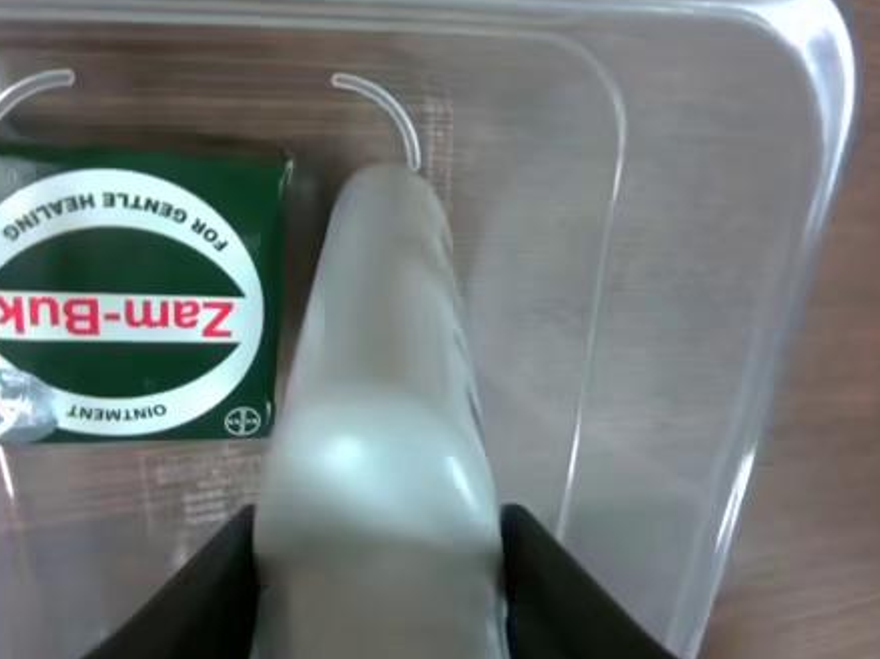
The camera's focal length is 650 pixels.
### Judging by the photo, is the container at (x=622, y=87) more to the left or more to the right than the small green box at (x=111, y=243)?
Right

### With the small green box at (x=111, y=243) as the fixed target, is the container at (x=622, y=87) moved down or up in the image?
Down

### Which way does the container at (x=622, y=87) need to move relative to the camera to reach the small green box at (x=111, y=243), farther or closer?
Closer

